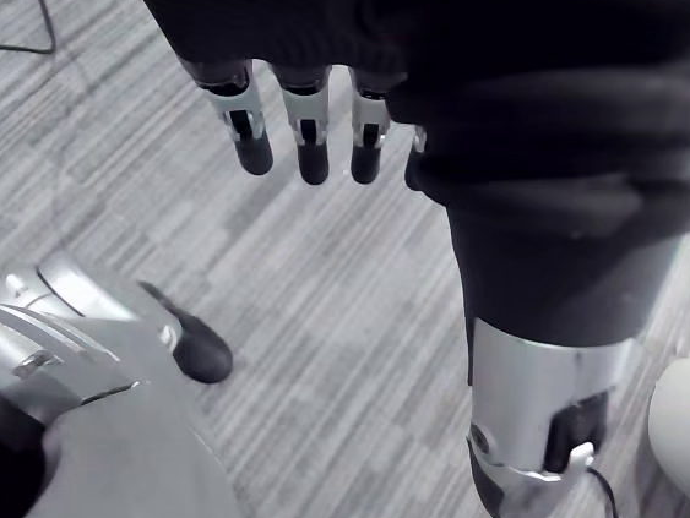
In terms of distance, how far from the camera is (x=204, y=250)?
1.960ft

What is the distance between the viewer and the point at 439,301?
712mm

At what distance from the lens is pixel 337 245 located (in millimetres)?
660

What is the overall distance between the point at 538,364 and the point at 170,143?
639 mm

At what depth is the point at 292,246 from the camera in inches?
25.10

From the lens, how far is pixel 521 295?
6.8 centimetres

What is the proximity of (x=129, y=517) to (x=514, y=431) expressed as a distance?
7.50 inches

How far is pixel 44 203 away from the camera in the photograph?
540mm

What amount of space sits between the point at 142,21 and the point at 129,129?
176 mm

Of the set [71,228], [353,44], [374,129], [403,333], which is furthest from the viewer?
[403,333]

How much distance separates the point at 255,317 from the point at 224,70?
539mm

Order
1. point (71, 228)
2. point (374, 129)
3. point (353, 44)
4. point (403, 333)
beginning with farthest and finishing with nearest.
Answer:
1. point (403, 333)
2. point (71, 228)
3. point (374, 129)
4. point (353, 44)

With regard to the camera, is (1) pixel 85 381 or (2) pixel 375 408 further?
(2) pixel 375 408

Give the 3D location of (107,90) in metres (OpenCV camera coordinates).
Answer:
(-0.359, -0.255, 0.574)

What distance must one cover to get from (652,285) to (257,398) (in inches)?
24.07

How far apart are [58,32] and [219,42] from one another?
0.698 m

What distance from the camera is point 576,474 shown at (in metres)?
0.100

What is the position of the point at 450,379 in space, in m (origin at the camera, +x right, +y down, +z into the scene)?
(0.198, 0.226, 0.707)

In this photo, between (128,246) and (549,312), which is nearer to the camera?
(549,312)

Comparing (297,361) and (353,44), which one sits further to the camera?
(297,361)

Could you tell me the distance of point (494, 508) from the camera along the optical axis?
0.114 metres

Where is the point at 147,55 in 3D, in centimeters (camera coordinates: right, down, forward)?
(-30.9, -31.8, 59.5)

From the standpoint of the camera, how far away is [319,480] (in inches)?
24.38
